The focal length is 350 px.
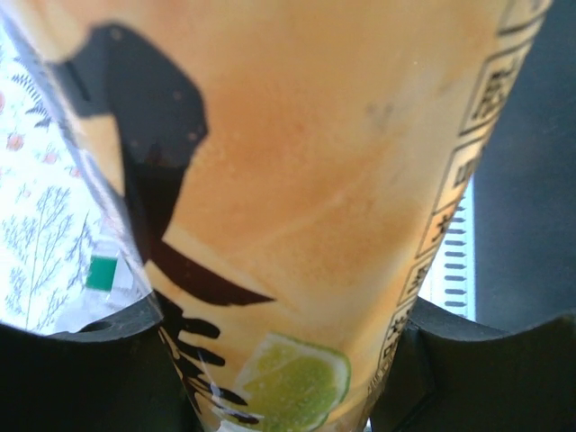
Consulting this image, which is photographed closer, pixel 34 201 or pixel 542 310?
pixel 542 310

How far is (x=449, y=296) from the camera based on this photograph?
12.66 inches

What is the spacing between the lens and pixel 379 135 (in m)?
0.043

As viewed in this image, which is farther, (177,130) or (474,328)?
(474,328)

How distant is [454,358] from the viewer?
5.9 cm

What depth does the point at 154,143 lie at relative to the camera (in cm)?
4.4

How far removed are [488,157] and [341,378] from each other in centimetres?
34.3

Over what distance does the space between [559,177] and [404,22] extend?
391 millimetres

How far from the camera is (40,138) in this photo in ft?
1.189

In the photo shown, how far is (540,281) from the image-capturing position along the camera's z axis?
0.321 m

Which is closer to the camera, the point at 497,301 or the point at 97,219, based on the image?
the point at 497,301

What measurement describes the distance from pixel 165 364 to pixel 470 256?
12.62 inches

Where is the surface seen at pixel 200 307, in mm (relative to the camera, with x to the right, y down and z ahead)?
(-14, 15, 60)

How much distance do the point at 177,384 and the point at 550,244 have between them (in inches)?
14.42

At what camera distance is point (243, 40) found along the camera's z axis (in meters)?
0.037

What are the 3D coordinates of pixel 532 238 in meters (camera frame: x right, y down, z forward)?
(0.233, 0.021, 0.328)

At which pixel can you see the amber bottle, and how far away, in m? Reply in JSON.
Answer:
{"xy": [315, 180], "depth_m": 0.045}

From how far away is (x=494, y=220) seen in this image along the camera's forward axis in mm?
332
